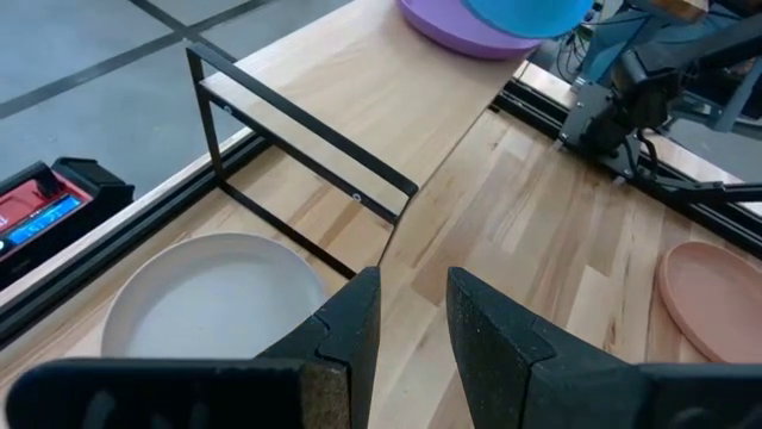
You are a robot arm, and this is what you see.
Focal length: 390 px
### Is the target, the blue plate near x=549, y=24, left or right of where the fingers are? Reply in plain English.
From what I can see, right.

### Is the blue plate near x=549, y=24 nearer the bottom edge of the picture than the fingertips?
No.

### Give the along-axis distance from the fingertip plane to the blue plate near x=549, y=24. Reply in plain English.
Roughly 32.5 cm ahead of the tips.

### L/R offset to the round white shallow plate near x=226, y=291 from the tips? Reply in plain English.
From here, 16.0 cm to the left.

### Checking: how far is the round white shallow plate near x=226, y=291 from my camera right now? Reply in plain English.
Close to 36.7 cm.

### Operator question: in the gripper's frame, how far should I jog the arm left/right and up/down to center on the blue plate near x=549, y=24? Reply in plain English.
The gripper should go 15.3 cm to the right and 10.6 cm up.

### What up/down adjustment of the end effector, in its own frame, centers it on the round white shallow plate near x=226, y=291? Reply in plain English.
Approximately 13.6 cm down.

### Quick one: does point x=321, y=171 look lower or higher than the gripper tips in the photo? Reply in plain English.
Point x=321, y=171 is higher in the photo.

